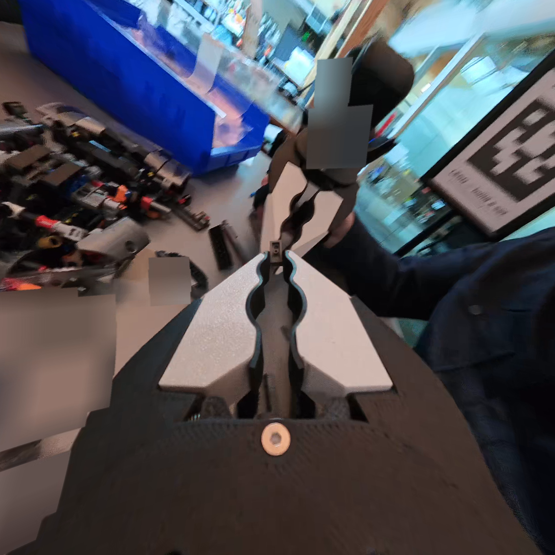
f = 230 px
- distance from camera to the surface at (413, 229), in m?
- 4.12 m
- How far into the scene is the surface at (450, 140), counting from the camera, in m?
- 3.42 m
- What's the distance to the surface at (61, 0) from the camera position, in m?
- 0.26 m
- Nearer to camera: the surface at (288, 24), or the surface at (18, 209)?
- the surface at (18, 209)
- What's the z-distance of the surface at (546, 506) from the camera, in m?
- 0.21 m
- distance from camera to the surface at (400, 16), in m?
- 4.63 m
